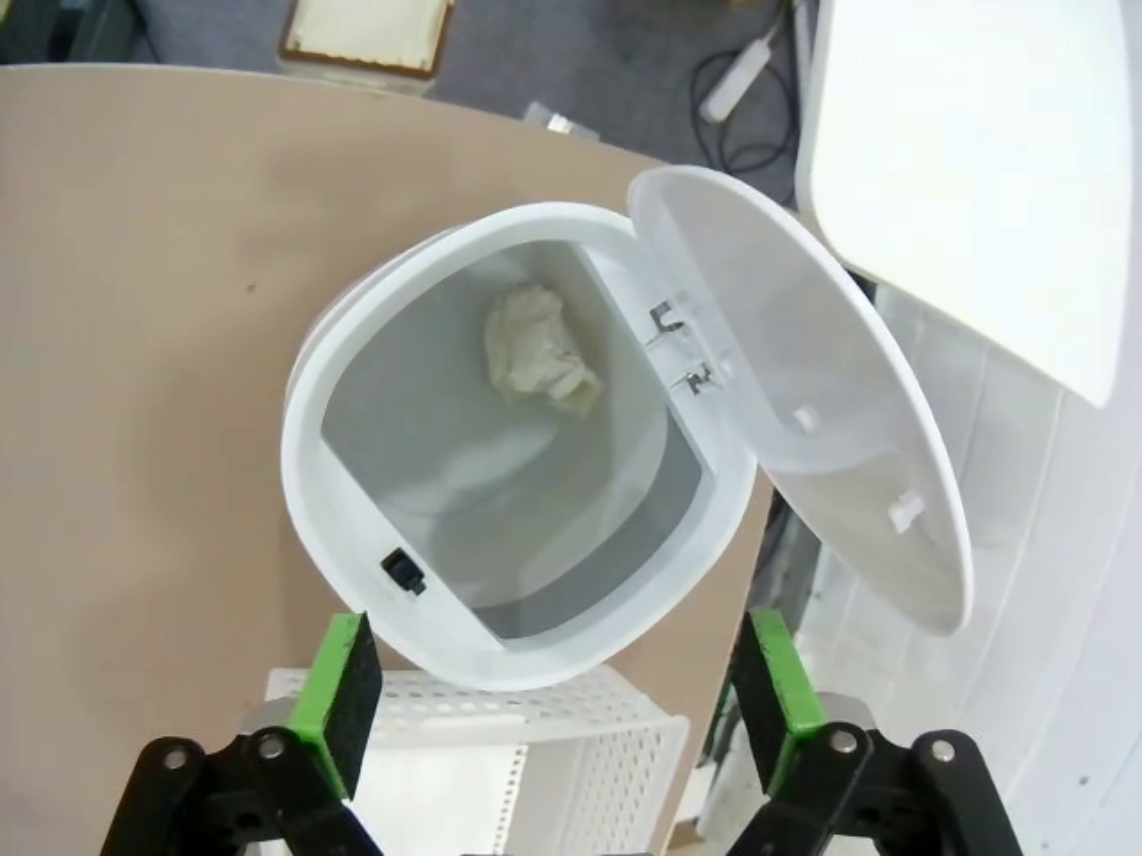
The crumpled paper measures 4.0cm across.
The physical length of the crumpled paper comes to roughly 5.8cm.
Of the crumpled paper and the open white bin, the one nearer the lens is the open white bin.
